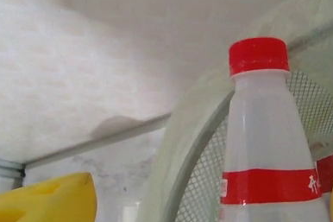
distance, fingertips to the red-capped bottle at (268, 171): 0.055 metres.
